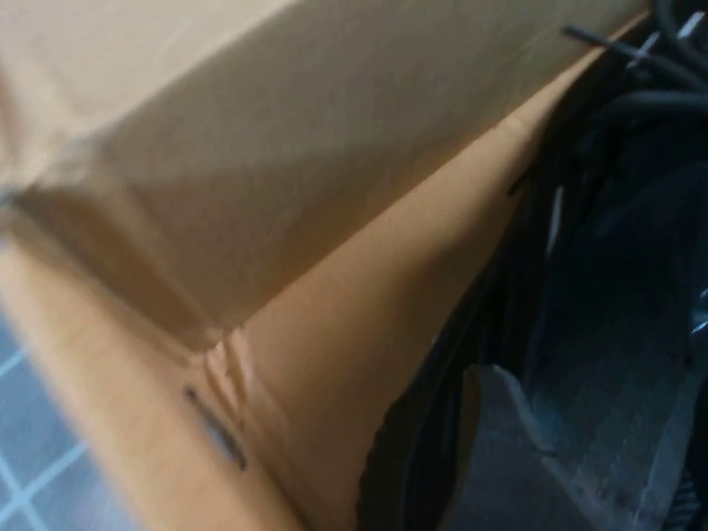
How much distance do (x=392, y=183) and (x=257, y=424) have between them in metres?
0.09

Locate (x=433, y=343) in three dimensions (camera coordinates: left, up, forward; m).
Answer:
(-0.026, -0.019, 0.207)

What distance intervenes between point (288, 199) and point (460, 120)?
6.8 centimetres

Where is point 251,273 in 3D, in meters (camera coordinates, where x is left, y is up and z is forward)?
(0.027, 0.002, 0.186)

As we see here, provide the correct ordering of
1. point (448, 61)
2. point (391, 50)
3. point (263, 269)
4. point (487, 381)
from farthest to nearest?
1. point (263, 269)
2. point (448, 61)
3. point (391, 50)
4. point (487, 381)

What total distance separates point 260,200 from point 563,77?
13.2 centimetres

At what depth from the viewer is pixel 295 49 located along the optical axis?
11.9 centimetres

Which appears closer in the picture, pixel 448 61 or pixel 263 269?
pixel 448 61

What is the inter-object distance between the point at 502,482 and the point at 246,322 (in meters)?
0.15

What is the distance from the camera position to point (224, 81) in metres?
0.11

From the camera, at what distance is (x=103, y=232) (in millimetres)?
124

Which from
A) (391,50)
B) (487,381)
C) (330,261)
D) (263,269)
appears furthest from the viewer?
(330,261)

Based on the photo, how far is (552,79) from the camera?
0.23m

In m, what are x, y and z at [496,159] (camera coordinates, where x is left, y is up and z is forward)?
(-0.049, 0.041, 0.226)

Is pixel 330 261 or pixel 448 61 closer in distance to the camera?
pixel 448 61

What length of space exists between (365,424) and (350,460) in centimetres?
1.2

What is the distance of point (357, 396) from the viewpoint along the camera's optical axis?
0.678 ft

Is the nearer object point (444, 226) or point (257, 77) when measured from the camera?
point (257, 77)

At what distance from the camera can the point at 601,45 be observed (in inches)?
8.96

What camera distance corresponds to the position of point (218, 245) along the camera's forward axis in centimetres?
15.8

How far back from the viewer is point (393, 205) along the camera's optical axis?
0.727 ft

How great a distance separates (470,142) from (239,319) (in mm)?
96

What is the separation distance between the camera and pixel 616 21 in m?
0.22
